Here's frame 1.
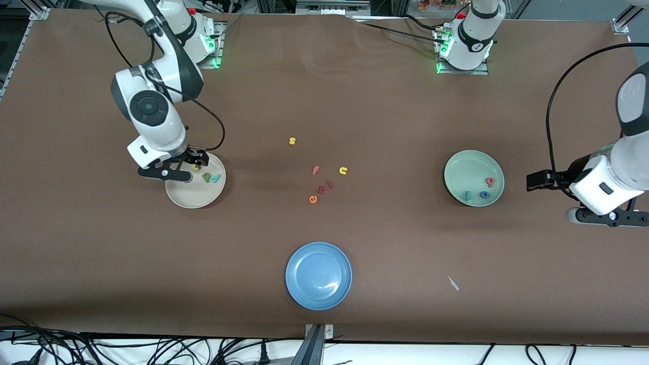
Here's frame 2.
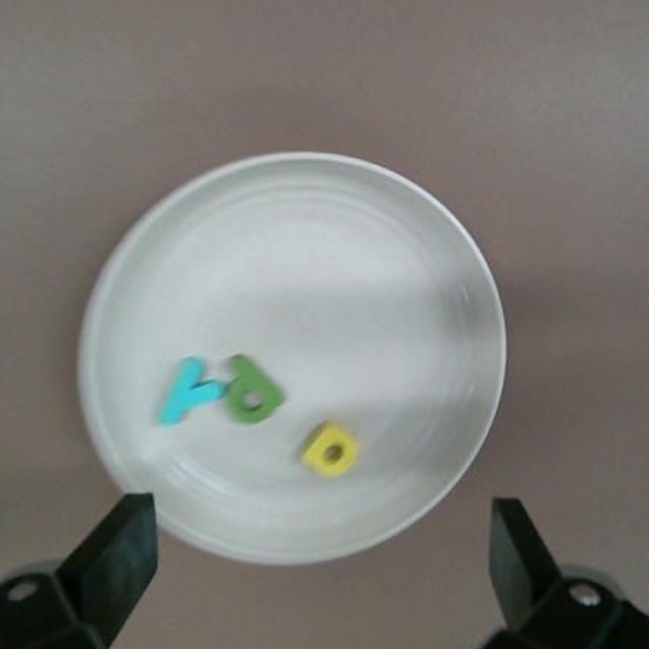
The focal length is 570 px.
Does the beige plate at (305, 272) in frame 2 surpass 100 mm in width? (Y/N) Y
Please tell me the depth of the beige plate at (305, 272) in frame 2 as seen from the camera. 280 mm
